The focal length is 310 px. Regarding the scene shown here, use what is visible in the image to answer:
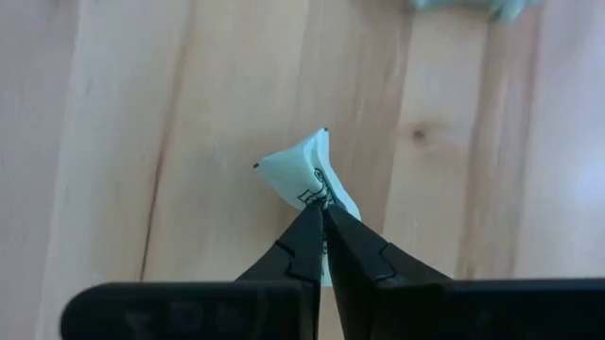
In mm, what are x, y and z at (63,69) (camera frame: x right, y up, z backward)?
(-94, 39, -121)

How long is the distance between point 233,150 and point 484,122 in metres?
0.10

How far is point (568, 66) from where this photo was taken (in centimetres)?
12.8

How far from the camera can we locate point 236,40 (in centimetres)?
12.4

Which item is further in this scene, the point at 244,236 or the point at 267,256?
the point at 244,236

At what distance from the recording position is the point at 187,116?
0.12 m

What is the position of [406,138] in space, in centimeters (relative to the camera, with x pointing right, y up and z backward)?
(4.3, 1.2, -12.6)

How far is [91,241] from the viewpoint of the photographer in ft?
0.40

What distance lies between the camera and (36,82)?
121 mm

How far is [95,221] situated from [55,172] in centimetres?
2.5

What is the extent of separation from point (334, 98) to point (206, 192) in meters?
0.06

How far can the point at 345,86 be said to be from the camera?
12.5 centimetres

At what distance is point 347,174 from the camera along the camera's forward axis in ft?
0.41

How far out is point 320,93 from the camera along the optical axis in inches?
4.92

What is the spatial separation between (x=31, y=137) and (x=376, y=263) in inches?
5.44
